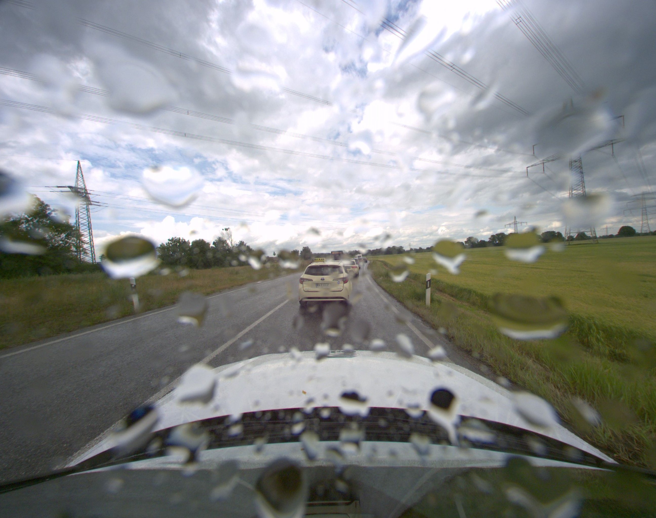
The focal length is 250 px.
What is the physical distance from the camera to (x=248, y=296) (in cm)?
1073

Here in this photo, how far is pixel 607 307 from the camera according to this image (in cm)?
801

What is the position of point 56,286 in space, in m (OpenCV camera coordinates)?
(-24.64, 2.56, 21.88)

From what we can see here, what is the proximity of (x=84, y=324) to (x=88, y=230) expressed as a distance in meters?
65.4

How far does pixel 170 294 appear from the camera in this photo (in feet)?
41.7

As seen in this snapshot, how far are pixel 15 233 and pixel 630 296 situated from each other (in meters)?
56.6

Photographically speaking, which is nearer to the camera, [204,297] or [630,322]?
[630,322]

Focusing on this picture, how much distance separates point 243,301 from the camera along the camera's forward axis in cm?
905

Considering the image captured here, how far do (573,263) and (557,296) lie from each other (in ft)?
73.3

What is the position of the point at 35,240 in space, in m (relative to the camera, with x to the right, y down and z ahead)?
(-41.32, -2.35, 34.15)

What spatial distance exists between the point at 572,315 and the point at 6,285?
35.7 m

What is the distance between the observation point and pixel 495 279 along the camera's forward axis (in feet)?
52.9

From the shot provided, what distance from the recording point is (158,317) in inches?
272

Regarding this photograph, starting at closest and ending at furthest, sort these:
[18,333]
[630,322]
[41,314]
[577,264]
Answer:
[630,322]
[18,333]
[41,314]
[577,264]

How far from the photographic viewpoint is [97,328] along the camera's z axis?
19.1 ft

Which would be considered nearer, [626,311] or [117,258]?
[626,311]

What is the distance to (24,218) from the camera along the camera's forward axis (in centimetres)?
3470

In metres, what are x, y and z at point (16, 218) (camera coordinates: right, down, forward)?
(-44.38, -5.39, 34.47)

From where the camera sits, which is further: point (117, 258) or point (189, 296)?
point (117, 258)

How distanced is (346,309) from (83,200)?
7541cm

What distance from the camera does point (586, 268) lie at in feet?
67.9

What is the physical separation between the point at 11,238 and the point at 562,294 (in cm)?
5708

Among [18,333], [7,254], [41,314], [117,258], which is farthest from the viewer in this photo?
[117,258]
